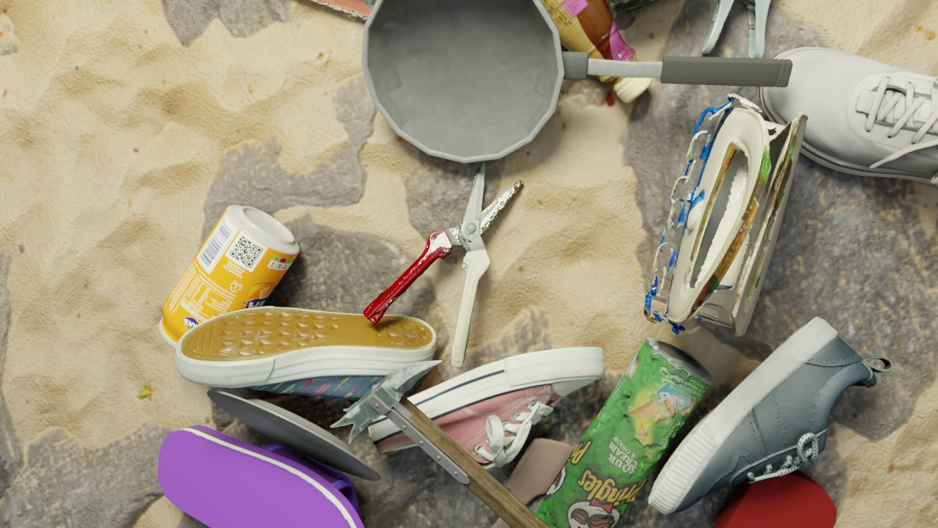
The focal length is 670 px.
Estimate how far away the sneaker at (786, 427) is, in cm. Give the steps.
Edges: (661, 513), (845, 342)
True size across the view ≈ 22.3 cm
Size in the image = √((845 - 661)² + (513 - 342)²) = 251 px
Depth = focal length × true size / size in the image = 670 × 22.3 / 251 = 59.5 cm
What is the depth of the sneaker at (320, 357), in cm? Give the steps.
Edges: (180, 339), (433, 357)
True size across the view ≈ 23.9 cm
Size in the image = √((433 - 180)² + (357 - 339)²) = 254 px
Depth = focal length × true size / size in the image = 670 × 23.9 / 254 = 63.0 cm
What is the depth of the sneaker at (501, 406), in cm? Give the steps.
Edges: (378, 450), (603, 352)
True size across the view ≈ 22.9 cm
Size in the image = √((603 - 378)² + (450 - 352)²) = 245 px
Depth = focal length × true size / size in the image = 670 × 22.9 / 245 = 62.6 cm
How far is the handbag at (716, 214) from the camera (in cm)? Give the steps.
Edges: (744, 97), (678, 334)
True size across the view ≈ 19.5 cm
Size in the image = √((744 - 678)² + (334 - 97)²) = 246 px
Depth = focal length × true size / size in the image = 670 × 19.5 / 246 = 53.1 cm
